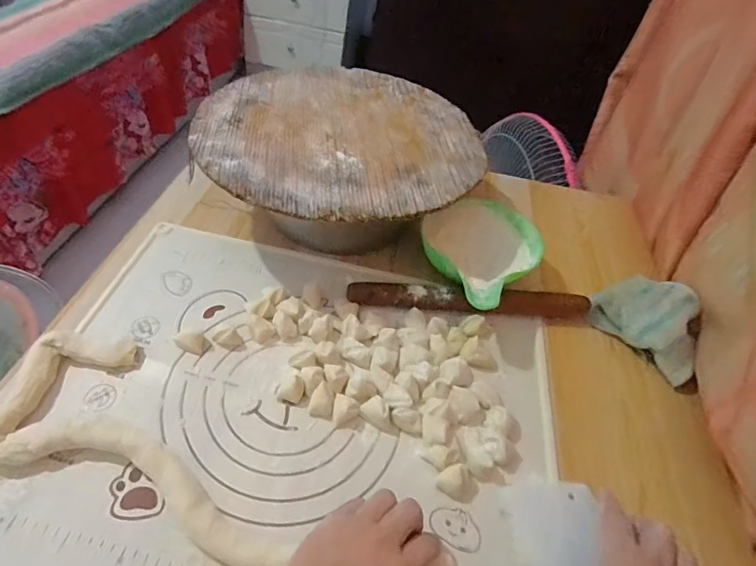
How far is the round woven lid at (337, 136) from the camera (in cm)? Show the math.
Opposite edges: (187, 144), (482, 144)
Actual span ≈ 37.4 cm
Apparent span = 482 − 187 = 295 px
Focal length ≈ 460 px
Depth = focal length × actual span / apparent span = 460 × 37.4 / 295 = 58.3 cm
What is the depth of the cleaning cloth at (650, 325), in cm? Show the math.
Opposite edges: (589, 312), (700, 312)
Actual span ≈ 12.9 cm
Apparent span = 700 − 589 = 111 px
Depth = focal length × actual span / apparent span = 460 × 12.9 / 111 = 53.5 cm
